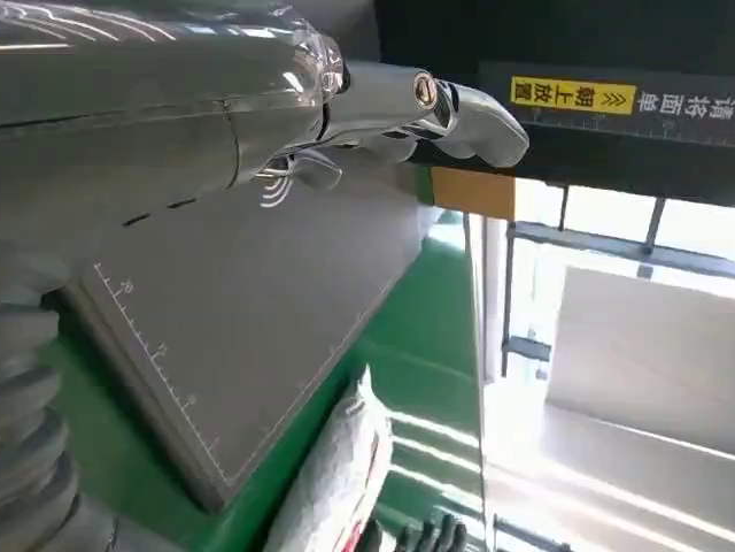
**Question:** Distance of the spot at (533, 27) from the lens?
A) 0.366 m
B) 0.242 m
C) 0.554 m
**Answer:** A

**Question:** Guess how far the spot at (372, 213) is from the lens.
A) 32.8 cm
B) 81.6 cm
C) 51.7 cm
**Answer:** C

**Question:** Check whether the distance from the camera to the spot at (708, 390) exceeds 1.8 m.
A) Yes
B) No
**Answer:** A

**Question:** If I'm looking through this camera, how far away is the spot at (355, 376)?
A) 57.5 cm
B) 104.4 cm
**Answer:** A

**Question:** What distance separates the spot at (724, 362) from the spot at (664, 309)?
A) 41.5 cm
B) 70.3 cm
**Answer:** A

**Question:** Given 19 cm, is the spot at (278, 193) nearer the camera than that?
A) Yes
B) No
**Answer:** B

